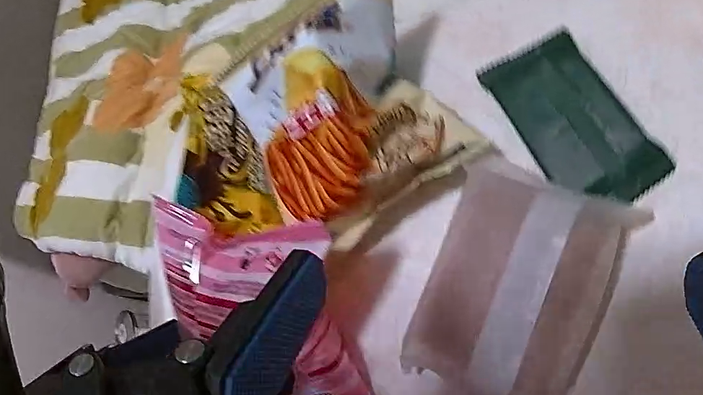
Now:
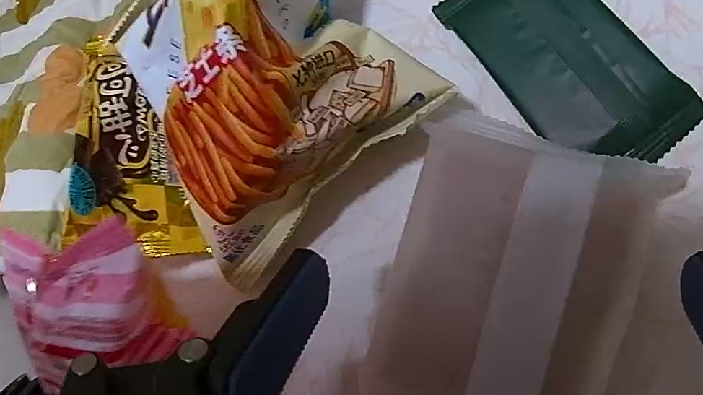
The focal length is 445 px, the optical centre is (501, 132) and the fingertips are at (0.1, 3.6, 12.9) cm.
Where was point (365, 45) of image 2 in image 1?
[423, 104]
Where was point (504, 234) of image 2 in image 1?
[509, 248]
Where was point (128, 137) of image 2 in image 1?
[230, 155]
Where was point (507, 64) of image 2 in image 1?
[528, 123]
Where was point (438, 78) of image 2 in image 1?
[475, 133]
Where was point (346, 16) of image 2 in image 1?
[409, 76]
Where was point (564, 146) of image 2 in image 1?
[563, 187]
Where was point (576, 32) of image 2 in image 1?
[580, 103]
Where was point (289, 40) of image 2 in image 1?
[368, 100]
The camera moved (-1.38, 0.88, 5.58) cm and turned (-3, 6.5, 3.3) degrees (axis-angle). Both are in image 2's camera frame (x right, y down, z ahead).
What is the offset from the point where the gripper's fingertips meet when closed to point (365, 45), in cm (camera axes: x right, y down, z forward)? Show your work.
In image 1: (423, 104)
Lens distortion: too large to triangulate
Depth by eye ≈ 14.6 cm
Right of the camera ≈ -4.7 cm
Down from the camera ≈ -3.0 cm
Offset = (right, down, depth) - fingertips = (-4.7, -3.0, 14.6) - (0.1, 3.6, 12.9) = (-4.8, -6.6, 1.7) cm
Would closing now pinch that exact spot? no
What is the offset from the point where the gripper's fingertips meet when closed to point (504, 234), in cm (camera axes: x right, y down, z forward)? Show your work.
In image 1: (509, 248)
Lens distortion: small
Without the rotation = (509, 248) rotated by (3, -6.5, -3.3) degrees = (465, 225)
Parallax in x = 465 - 504 = -39 px
Pixels from centre = 465 - 501 = -36 px
Depth = (focal length × move right - pixels from centre × move ahead) / parallax = (445 × (-1.38) - (-36) × 5.58) / (-39) = (-614.1 - (-200.88)) / (-39) = -413.22 / (-39) = 10.6 cm
Right of the camera = (x - centre x) × depth / focal length = (504 - 501) × 10.6 / 445 = 0.1 cm
Down from the camera = (y - centre y) × depth / focal length = (234 - 132) × 10.6 / 445 = 2.4 cm
Offset = (right, down, depth) - fingertips = (0.1, 2.4, 10.6) - (0.1, 3.6, 12.9) = (0.0, -1.2, -2.3) cm
Would closing now pinch that exact spot? maybe
